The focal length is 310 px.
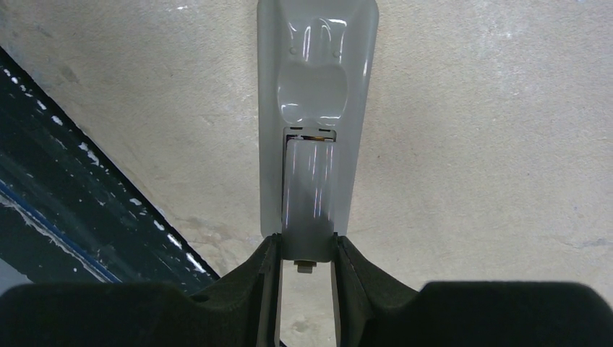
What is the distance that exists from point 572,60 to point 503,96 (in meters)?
0.03

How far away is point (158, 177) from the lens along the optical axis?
0.18 meters

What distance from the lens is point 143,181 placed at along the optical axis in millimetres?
183

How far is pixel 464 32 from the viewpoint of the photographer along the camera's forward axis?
0.14 m

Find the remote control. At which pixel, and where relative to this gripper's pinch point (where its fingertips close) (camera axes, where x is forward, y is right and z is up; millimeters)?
(316,79), offset (-21, 4, 66)

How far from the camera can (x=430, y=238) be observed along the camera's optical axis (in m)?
0.20

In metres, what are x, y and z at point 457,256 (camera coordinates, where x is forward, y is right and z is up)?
(0.207, 0.096, -0.052)

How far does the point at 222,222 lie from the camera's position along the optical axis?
0.647 feet

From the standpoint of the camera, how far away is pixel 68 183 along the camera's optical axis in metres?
0.18

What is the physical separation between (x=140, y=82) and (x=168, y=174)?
52mm

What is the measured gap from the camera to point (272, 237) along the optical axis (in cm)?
13.1

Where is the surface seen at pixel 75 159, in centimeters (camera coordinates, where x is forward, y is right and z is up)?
(17.4, -13.3, 1.0)

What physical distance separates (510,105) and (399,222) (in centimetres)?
8.7

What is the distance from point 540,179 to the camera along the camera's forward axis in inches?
6.93

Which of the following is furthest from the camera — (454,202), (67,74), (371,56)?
(454,202)

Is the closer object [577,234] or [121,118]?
[121,118]

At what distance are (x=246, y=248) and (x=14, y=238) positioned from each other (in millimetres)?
146

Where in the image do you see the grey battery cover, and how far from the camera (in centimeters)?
(308, 202), 13.7 centimeters

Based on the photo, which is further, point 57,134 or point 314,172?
point 57,134
